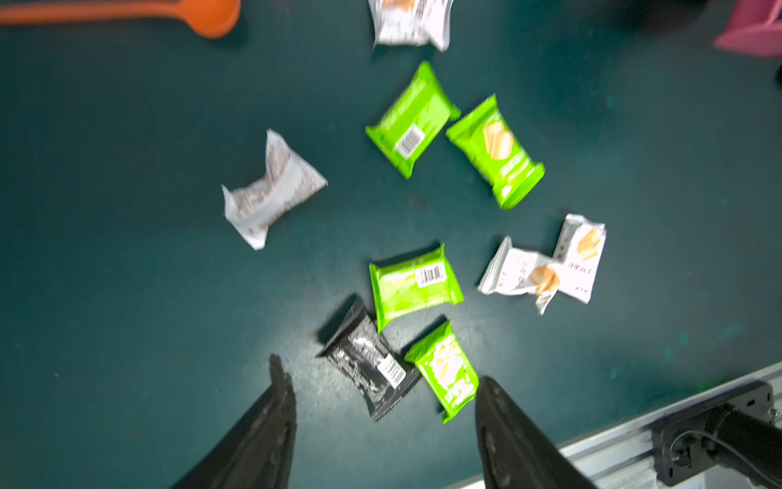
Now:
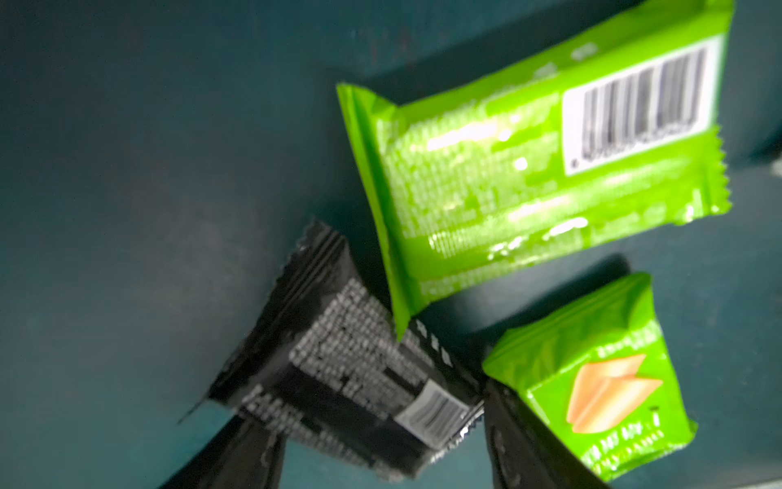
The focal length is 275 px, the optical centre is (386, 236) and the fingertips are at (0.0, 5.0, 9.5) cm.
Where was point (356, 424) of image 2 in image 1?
[365, 367]
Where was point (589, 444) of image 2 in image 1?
[445, 390]
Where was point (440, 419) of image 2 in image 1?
[392, 370]
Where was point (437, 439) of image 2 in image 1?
[391, 379]
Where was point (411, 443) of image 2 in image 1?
[382, 378]
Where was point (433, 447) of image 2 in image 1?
[390, 382]
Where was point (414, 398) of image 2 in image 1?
[383, 358]
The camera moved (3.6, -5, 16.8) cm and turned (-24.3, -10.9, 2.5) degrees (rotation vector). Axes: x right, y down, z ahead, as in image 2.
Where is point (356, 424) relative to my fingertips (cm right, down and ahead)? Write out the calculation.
Match in image 1: (365, 367)
Lens distortion: small, but non-square pixels can throw off triangulation
Depth by eye ≈ 7.2 cm
Right of the camera ≈ -0.8 cm
Down from the camera ≈ 4.7 cm
From the fingertips = (right, down, depth) - fingertips = (-0.8, 4.7, 7.2) - (0.0, 5.0, 9.5) = (-0.8, -0.3, -2.3) cm
Between the fingers? maybe
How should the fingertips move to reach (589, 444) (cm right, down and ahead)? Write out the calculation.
Match in image 1: (445, 390)
Lens distortion: small
Without the rotation = (445, 390) rotated by (24.3, 10.9, -2.5) degrees = (496, 261)
Shift in y = 261 - 444 = -183 px
Pixels from centre = 261 - 236 = 25 px
Depth = (focal length * move down - pixels from centre * move ahead) / shift = (275 * (-5) - 25 * 16.8) / (-183) = (-1375 - 420) / (-183) = -1795 / (-183) = 9.8 cm
Right of the camera ≈ 7.3 cm
Down from the camera ≈ 7.0 cm
From the fingertips = (right, down, depth) - fingertips = (7.3, 7.0, 9.8) - (0.0, 5.0, 9.5) = (7.3, 2.0, 0.3) cm
Between the fingers? no
